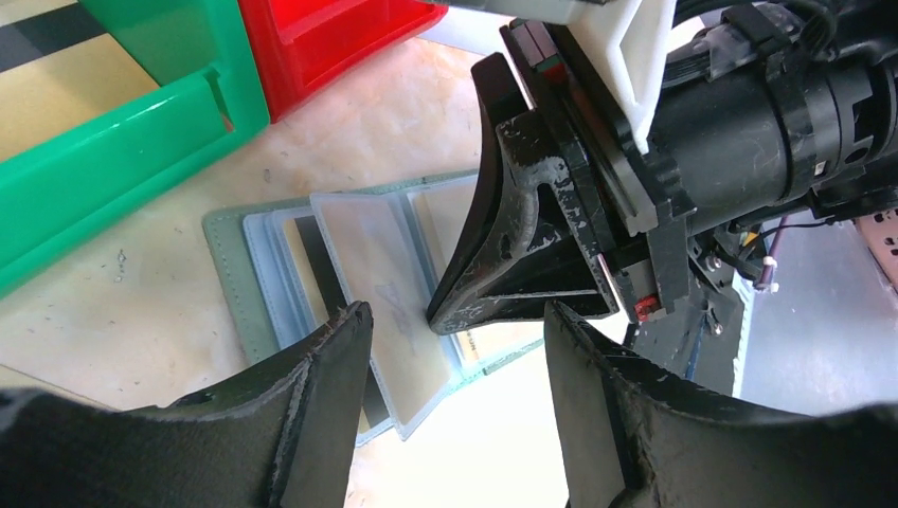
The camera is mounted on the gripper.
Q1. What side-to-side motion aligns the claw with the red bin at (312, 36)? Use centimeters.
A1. The lateral offset of the red bin at (312, 36) from the gripper fingertips is 5.2cm left.

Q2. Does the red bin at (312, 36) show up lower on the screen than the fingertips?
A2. No.

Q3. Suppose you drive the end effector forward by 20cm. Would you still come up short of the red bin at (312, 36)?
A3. No

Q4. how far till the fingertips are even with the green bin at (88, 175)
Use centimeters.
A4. The approach depth from the fingertips to the green bin at (88, 175) is about 1.3cm.

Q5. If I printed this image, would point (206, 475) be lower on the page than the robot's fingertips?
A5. Yes.

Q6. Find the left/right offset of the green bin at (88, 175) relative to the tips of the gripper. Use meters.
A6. Lining my fingers up with the green bin at (88, 175) takes a sideways move of 0.099m left.

